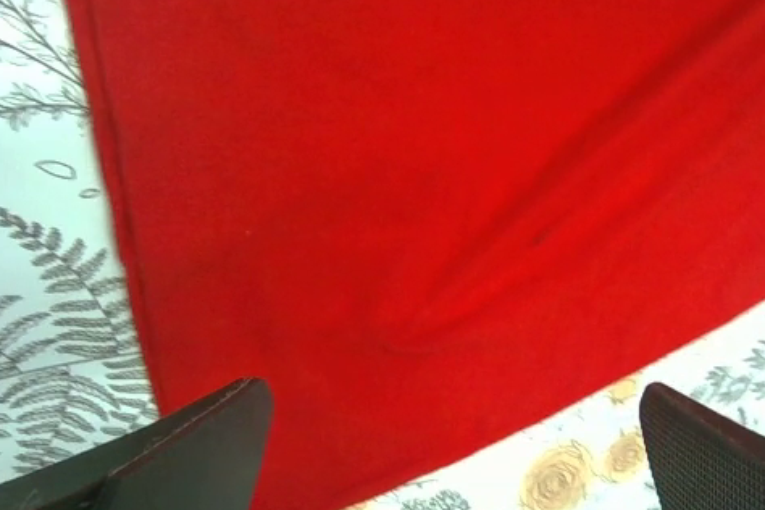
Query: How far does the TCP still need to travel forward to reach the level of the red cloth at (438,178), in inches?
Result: 3.6
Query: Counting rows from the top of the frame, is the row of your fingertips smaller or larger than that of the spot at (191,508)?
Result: smaller
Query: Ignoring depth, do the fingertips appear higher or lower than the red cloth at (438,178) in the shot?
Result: lower
